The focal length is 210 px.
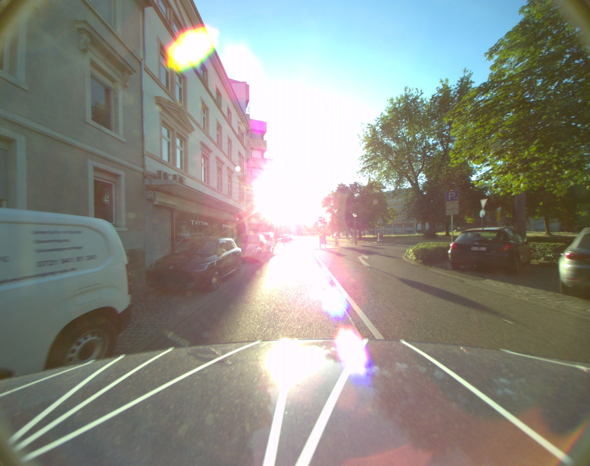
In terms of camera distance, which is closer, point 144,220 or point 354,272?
point 354,272

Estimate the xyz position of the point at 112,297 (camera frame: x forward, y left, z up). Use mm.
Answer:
(2527, 2241, -763)

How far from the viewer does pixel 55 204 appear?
19.1ft

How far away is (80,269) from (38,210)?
18.3 ft

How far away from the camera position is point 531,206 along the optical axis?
1035 inches

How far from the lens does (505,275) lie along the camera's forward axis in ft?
22.1

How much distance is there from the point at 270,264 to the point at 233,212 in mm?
9124

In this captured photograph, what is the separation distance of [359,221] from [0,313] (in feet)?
157

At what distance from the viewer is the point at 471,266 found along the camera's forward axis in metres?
6.79

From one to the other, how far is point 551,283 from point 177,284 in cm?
1014

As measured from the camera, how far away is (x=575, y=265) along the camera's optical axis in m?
4.03

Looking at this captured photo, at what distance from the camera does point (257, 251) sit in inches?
453

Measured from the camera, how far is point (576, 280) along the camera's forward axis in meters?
3.96

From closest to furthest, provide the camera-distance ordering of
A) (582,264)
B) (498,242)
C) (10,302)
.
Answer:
(10,302) < (582,264) < (498,242)

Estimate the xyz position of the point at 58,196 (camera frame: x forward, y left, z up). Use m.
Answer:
(5.90, 6.77, 1.09)

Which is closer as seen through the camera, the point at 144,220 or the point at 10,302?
the point at 10,302

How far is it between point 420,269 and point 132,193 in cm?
1223

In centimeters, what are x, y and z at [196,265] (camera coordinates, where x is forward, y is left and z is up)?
(550, 265, -80)

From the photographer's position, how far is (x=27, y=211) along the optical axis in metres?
5.22

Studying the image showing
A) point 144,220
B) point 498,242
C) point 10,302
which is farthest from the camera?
point 144,220

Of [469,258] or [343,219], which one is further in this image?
[343,219]

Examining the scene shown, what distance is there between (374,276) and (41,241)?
7.90 m

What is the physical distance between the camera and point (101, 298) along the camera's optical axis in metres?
2.38
